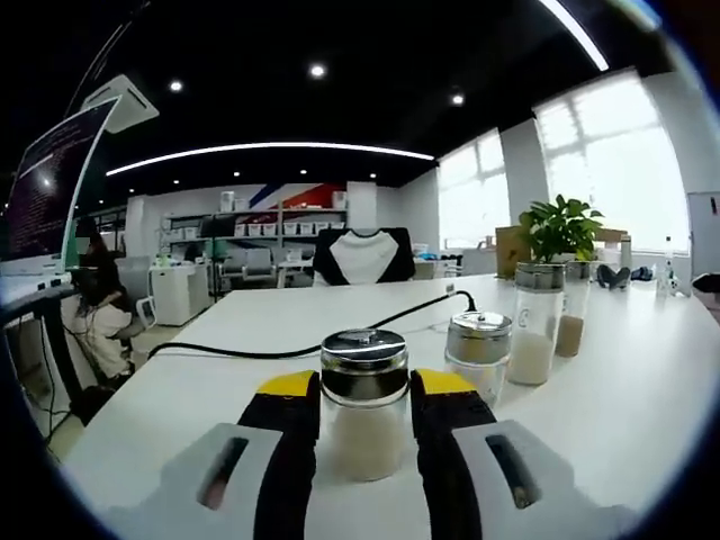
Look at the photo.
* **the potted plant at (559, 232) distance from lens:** 69 centimetres
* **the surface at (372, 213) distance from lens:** 526 centimetres
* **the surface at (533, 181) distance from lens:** 216 centimetres
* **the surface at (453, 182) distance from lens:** 379 centimetres
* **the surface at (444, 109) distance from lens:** 276 centimetres
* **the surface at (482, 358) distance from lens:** 12 centimetres
